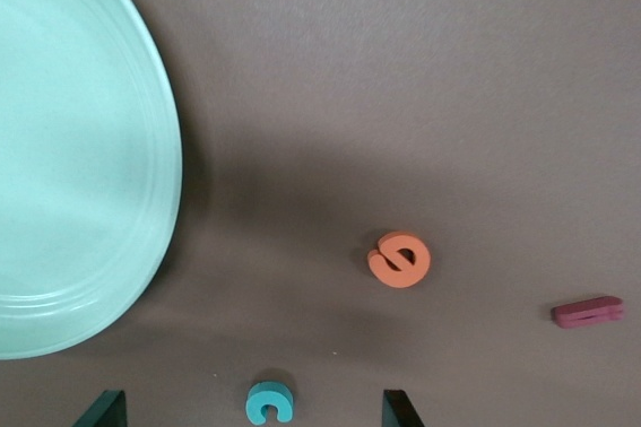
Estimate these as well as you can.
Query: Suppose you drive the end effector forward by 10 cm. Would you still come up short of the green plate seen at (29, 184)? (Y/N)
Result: N
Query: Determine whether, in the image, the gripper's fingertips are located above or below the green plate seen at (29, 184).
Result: below
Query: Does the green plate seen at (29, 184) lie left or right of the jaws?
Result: left
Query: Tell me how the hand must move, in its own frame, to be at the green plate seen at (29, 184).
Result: 10.6 cm to the left; 8.2 cm up; 4.2 cm forward
